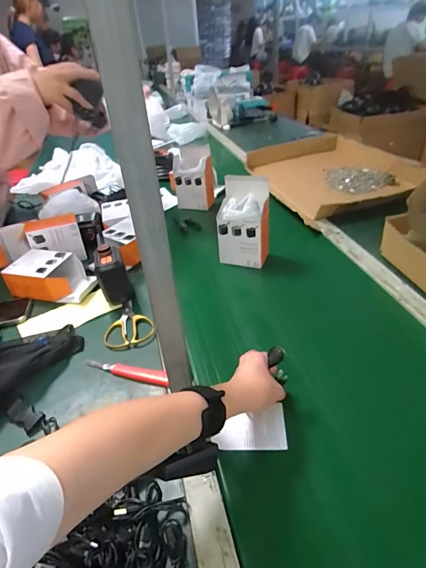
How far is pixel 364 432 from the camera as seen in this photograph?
1.723 ft

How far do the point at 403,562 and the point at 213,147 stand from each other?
5.569 feet

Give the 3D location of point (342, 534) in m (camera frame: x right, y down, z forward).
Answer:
(0.158, 0.305, 0.444)

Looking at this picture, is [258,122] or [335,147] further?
[258,122]

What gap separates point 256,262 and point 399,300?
28.6 centimetres

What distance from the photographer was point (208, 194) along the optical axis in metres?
1.06

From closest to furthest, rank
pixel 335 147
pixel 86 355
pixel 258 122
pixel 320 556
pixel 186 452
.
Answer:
pixel 186 452, pixel 320 556, pixel 86 355, pixel 335 147, pixel 258 122

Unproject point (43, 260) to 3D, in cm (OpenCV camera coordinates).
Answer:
(-35.9, -5.0, 77.2)

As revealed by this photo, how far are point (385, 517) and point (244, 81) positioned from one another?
2.17m

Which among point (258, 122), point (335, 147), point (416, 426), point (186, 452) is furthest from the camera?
point (258, 122)

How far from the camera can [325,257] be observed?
803 millimetres

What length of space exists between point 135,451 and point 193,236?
0.83 m

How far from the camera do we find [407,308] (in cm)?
64.3

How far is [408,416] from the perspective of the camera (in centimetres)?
53.0

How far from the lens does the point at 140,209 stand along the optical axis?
1.052 feet

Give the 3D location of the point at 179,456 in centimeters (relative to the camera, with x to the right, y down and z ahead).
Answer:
(-3.3, 17.0, 35.9)

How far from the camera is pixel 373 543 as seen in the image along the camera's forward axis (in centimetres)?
43.4

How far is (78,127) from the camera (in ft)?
3.35

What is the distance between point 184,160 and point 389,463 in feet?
3.04

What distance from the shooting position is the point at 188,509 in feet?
1.34

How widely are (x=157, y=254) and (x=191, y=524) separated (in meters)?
0.30

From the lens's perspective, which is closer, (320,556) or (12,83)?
(320,556)

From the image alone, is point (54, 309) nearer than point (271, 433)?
No
